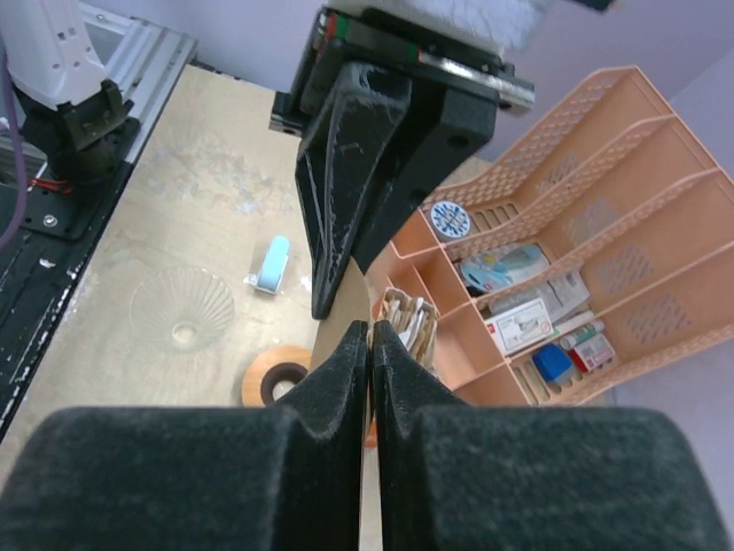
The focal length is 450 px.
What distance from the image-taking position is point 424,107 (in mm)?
155

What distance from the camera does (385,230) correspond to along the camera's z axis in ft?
0.628

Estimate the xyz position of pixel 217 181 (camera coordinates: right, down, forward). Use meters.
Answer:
(-0.215, -0.135, 0.612)

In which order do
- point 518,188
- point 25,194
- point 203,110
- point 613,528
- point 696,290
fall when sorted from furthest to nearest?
1. point 518,188
2. point 203,110
3. point 696,290
4. point 25,194
5. point 613,528

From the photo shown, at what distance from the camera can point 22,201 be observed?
451mm

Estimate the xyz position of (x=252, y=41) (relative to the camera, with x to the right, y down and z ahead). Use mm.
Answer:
(-190, -373, 696)

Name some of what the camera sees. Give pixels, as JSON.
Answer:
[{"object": "clear glass cone", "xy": [181, 310]}]

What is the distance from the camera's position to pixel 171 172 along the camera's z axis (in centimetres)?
59.6

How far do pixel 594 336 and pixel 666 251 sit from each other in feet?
0.531

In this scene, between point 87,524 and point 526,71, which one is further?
point 526,71

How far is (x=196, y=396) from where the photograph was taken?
48.2 cm

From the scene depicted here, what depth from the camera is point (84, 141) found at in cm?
46.1

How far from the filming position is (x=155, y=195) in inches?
22.62

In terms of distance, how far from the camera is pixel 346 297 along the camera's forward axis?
0.626 ft

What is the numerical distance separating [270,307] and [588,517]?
1.787 feet

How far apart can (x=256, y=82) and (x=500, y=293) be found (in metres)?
0.537

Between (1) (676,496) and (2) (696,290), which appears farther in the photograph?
(2) (696,290)

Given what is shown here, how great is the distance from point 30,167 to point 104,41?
0.255m
